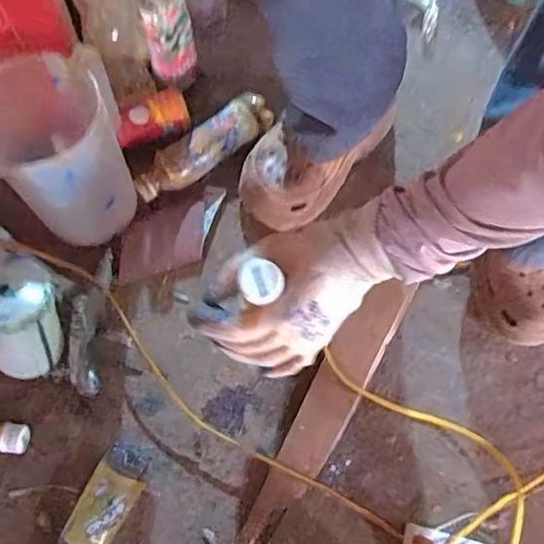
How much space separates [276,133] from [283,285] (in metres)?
0.403

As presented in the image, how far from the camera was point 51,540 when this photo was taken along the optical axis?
2.114 ft

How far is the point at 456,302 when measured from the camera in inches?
28.63

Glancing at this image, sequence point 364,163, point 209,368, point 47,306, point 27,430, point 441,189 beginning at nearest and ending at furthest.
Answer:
point 441,189
point 47,306
point 27,430
point 209,368
point 364,163

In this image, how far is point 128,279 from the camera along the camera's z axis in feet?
2.368

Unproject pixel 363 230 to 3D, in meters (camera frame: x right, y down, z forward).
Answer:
(0.062, -0.028, 0.387)

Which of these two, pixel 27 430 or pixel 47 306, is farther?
pixel 27 430

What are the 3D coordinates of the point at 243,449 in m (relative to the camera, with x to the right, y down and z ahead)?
(-0.033, 0.211, 0.674)

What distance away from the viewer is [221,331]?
0.413m

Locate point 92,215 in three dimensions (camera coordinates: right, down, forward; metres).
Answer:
(-0.211, -0.066, 0.686)

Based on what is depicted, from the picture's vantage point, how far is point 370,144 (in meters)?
0.792

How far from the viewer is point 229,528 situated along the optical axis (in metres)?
0.642

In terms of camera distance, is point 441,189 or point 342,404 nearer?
point 441,189

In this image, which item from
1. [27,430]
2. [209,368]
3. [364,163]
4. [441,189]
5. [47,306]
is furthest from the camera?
[364,163]

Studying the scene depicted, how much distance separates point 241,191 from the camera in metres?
0.765

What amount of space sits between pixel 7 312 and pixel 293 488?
36.3cm

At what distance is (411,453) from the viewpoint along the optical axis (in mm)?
671

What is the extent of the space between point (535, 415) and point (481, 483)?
0.112m

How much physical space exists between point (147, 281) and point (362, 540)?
0.403 meters

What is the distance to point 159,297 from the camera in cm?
73.2

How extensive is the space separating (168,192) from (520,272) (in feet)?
1.460

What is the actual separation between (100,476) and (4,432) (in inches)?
4.64

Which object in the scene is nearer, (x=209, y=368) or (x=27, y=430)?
(x=27, y=430)
